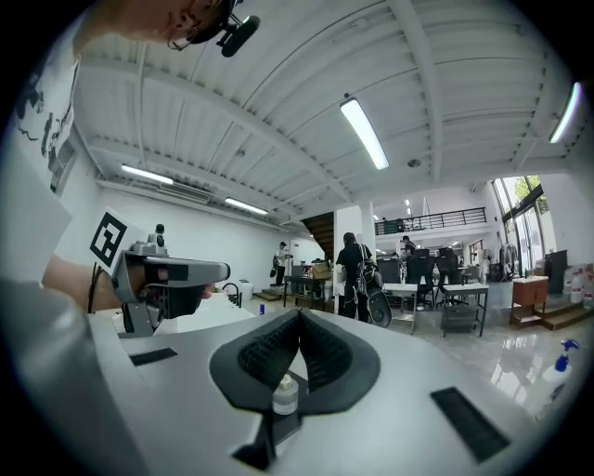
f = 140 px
Quick one: depth of the spot at pixel [195, 124], in m? Leave out the unit.
Answer:
1.48
What's the camera's distance to the spot at pixel [364, 185], in m? Leave out the unit.
Answer:
3.08
How far off is the spot at pixel [291, 302] from whoever took this picture, in m? Leave out the unit.
Answer:
4.45
Can you estimate how far the spot at pixel [407, 164] is from the spot at pixel [415, 160], in m? Leave out the unit.
Answer:
0.14
which one closer to camera, the spot at pixel [291, 216] or the spot at pixel [415, 160]?
Answer:
spot at pixel [415, 160]
When you look at this photo, can you tell me which of the two, the spot at pixel [407, 164] or the spot at pixel [412, 183], is positioned farther away from the camera that took it?
Answer:
spot at pixel [412, 183]
